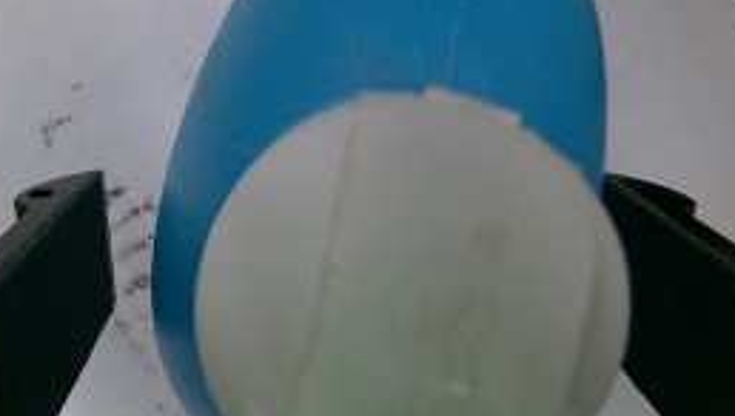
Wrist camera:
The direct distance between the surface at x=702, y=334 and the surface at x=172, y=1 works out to 20.2 centimeters.
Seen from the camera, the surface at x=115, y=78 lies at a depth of 22.3 centimeters.
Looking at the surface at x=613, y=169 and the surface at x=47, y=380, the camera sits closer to the surface at x=47, y=380.
